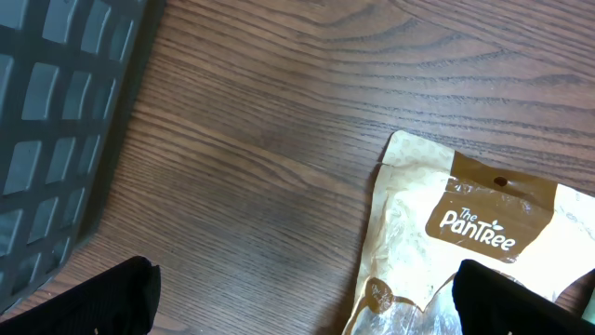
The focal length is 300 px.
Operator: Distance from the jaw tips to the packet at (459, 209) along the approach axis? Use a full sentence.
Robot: The approach-axis offset between the TCP and the packet at (459, 209) is 9.7 centimetres.
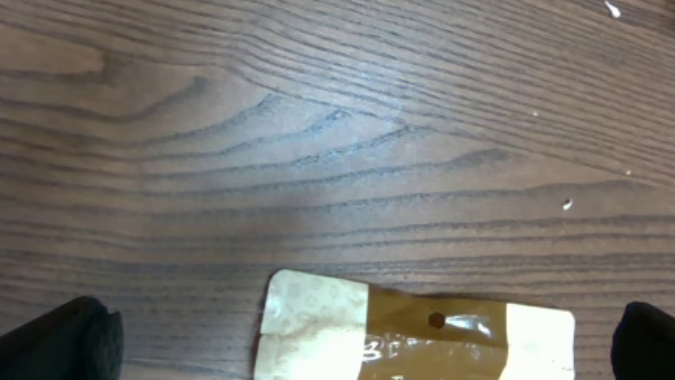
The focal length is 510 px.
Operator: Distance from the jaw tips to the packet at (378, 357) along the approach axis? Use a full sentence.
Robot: The approach-axis offset between the TCP and the packet at (378, 357) is 8.5 centimetres.
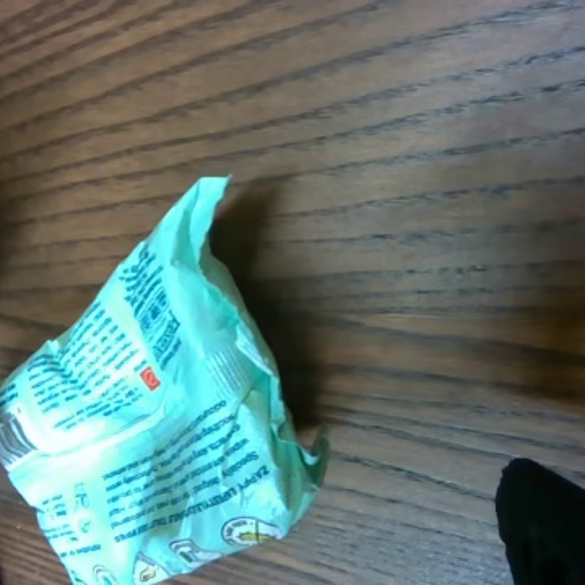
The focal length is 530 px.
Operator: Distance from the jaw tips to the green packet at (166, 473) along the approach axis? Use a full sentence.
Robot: The approach-axis offset between the TCP and the green packet at (166, 473) is 2.4 centimetres.
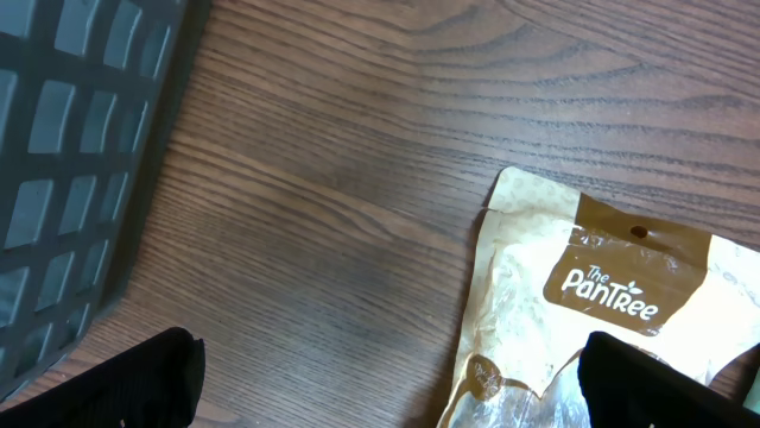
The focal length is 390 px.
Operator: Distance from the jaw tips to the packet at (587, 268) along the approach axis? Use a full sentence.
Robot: The approach-axis offset between the TCP and the packet at (587, 268) is 9.7 centimetres.
